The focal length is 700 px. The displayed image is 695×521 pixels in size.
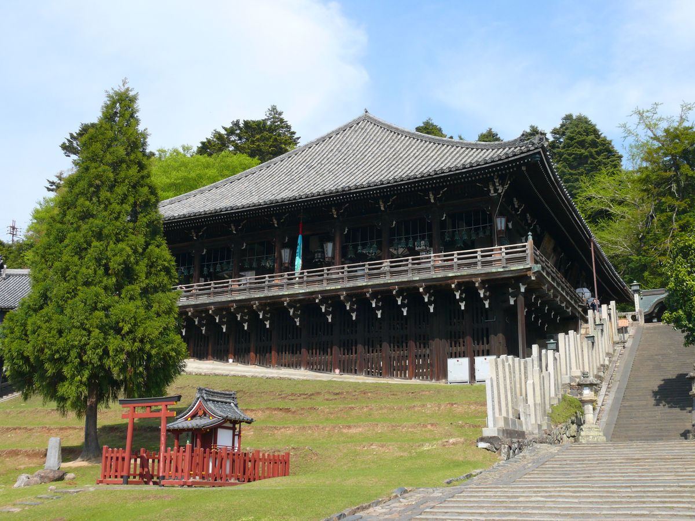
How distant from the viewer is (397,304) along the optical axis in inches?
1187

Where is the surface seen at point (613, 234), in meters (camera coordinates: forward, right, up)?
(56.72, 21.42, 2.07)

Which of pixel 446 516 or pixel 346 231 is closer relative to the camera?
pixel 446 516

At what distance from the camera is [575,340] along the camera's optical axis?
77.8 feet

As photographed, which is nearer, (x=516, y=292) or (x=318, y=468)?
(x=318, y=468)

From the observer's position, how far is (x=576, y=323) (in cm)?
3706

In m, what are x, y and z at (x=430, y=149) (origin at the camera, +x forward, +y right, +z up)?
(34.00, 4.01, 5.35)

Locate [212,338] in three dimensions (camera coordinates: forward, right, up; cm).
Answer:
(3444, -658, -381)

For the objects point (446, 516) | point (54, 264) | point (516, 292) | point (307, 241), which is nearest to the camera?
point (446, 516)

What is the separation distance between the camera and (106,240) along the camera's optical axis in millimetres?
21234

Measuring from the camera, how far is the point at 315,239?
111ft

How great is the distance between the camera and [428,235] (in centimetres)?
3105

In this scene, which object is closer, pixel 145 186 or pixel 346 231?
pixel 145 186

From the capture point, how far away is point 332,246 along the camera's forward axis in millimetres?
32531

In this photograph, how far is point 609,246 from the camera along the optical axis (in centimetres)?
5700

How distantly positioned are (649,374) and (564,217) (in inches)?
390

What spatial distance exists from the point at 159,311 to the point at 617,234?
4443 cm

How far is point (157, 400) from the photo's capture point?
54.7 ft

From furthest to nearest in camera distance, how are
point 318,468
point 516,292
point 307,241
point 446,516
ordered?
point 307,241 → point 516,292 → point 318,468 → point 446,516

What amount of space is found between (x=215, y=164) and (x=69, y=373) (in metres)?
41.1

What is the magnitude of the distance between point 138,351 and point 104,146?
22.0 feet

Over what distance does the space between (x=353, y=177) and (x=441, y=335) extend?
8.90 meters

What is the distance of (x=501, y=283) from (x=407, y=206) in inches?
222
